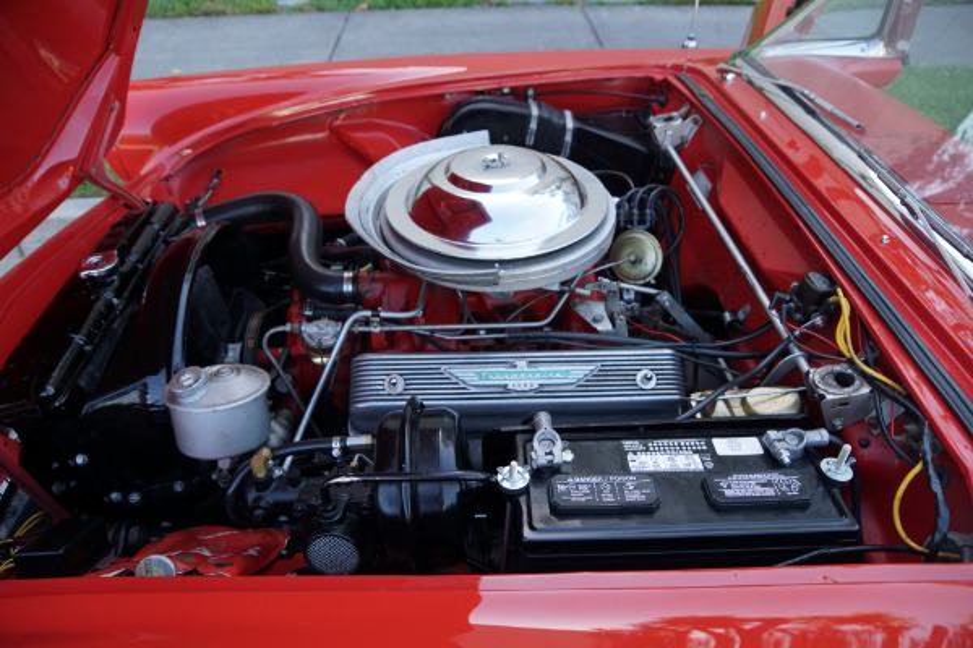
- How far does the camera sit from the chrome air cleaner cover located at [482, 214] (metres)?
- 1.002 metres.
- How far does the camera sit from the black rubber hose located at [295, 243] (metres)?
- 1.143 metres.
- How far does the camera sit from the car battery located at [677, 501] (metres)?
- 0.786 metres.
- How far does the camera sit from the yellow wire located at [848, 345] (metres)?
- 0.867 metres.
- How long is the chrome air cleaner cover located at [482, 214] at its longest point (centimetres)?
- 32.5 centimetres.
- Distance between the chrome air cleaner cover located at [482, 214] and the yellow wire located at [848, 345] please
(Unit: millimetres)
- 437 millimetres.
